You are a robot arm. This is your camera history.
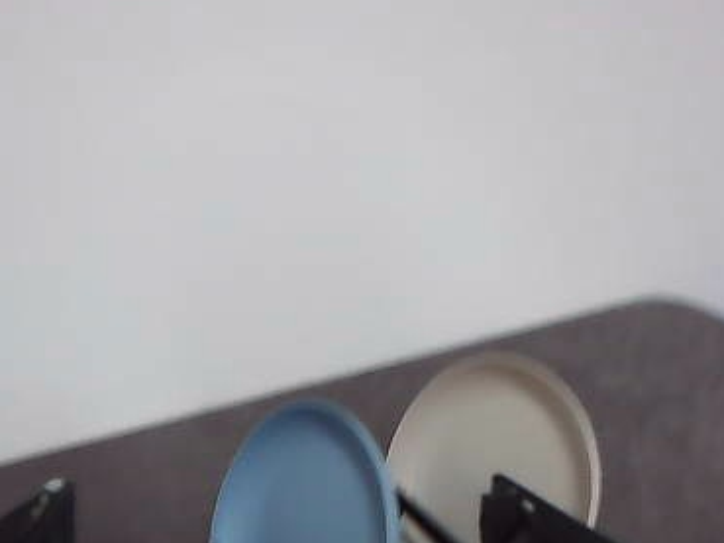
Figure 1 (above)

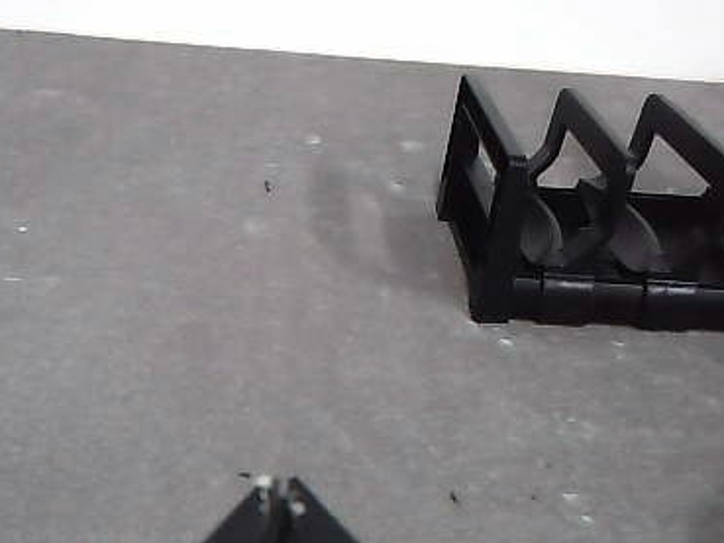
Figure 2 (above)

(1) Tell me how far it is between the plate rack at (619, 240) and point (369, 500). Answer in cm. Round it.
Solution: 22
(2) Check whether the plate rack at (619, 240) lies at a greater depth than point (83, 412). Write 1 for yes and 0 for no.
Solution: 1
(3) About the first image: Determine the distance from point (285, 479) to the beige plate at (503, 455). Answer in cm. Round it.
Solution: 17
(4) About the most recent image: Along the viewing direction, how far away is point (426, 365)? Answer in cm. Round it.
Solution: 37
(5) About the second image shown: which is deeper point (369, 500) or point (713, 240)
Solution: point (713, 240)
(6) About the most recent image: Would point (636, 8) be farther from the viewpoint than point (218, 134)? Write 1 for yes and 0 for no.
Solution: 1
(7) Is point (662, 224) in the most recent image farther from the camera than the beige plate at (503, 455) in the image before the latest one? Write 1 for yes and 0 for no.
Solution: 0
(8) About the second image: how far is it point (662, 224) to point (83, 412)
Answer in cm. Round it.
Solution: 33
